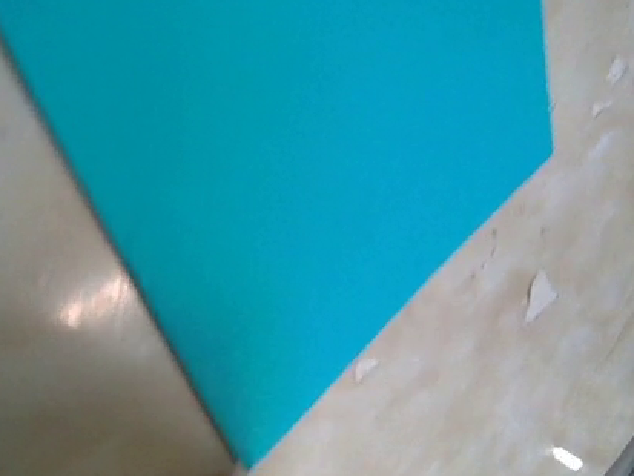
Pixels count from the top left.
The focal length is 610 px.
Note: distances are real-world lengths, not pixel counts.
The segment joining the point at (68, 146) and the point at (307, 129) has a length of 4 cm.
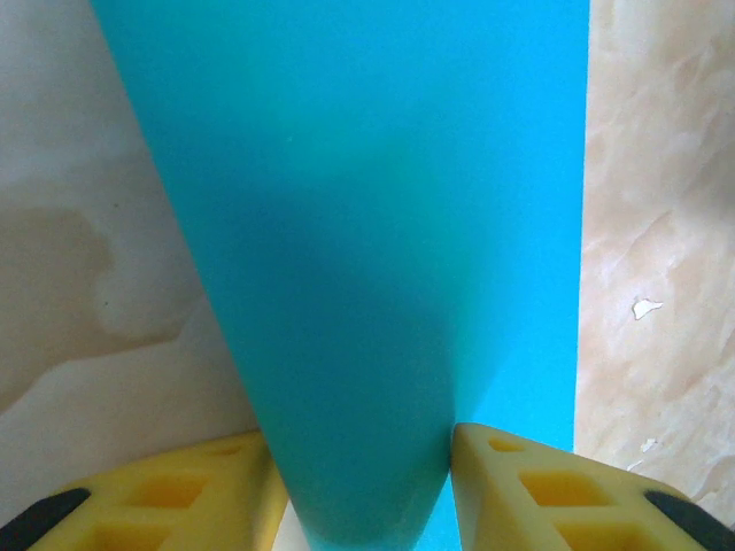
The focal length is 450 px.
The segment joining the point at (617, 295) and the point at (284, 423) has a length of 10 cm.
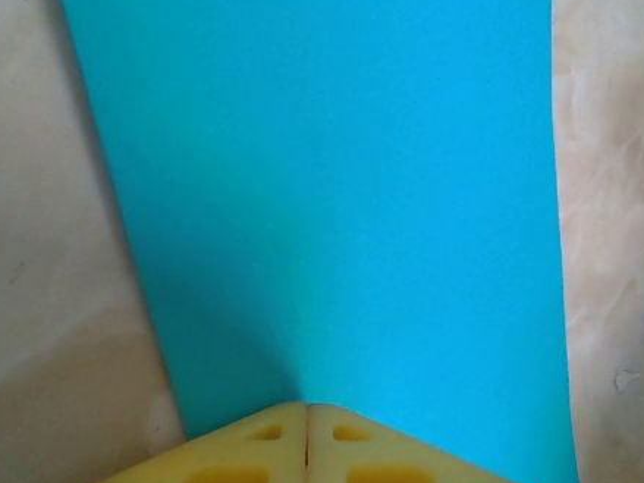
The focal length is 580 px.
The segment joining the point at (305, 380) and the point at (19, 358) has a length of 4 cm.
